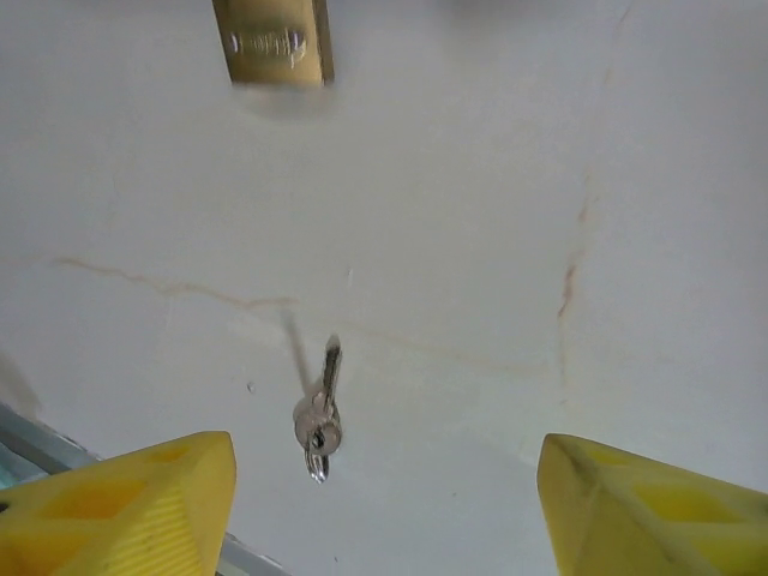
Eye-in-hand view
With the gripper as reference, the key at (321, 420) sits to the left.
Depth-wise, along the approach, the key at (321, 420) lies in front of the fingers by 41 millimeters.
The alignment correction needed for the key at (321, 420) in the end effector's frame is 20 millimeters left and 28 millimeters down.
